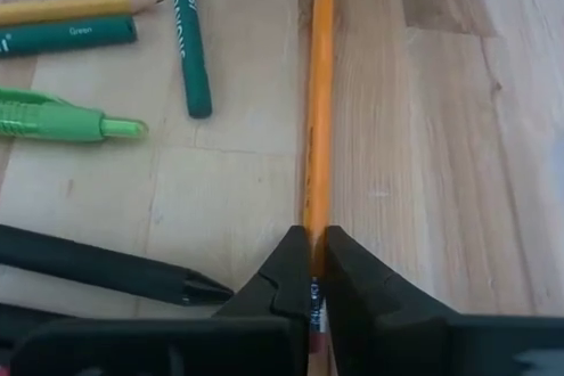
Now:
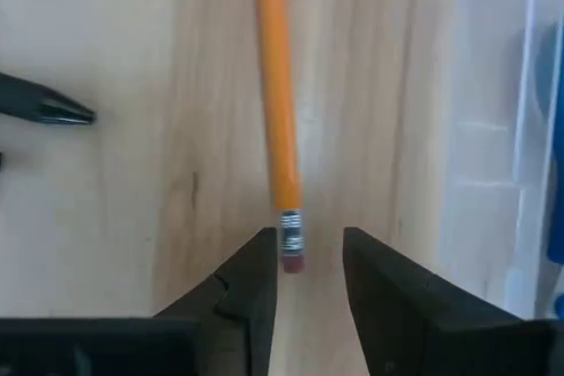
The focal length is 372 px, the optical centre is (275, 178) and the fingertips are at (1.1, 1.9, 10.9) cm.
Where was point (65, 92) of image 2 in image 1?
[205, 273]
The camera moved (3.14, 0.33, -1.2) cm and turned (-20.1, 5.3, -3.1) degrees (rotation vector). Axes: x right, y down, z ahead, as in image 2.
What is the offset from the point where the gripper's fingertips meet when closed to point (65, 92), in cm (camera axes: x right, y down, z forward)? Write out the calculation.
Match in image 1: (205, 273)
Lens distortion: small
Without the rotation = (205, 273) rotated by (20.1, -5.3, 3.1) degrees = (169, 136)
Shift in x = 169 − 65 = 104 px
Pixels from centre = 169 − 275 = -106 px
Depth = (focal length × move right − pixels from centre × move ahead) / shift = (372 × 3.14 − (-106) × (-1.2)) / 104 = (1168.08 − 127.2) / 104 = 1040.88 / 104 = 10.0 cm
Right of the camera = (x − centre x) × depth / focal length = (65 − 275) × 10.0 / 372 = -5.6 cm
Down from the camera = (y − centre y) × depth / focal length = (92 − 178) × 10.0 / 372 = -2.3 cm
Offset = (right, down, depth) − fingertips = (-5.6, -2.3, 10.0) − (1.1, 1.9, 10.9) = (-6.7, -4.2, -0.9) cm
Is that point where the fingertips would close? no
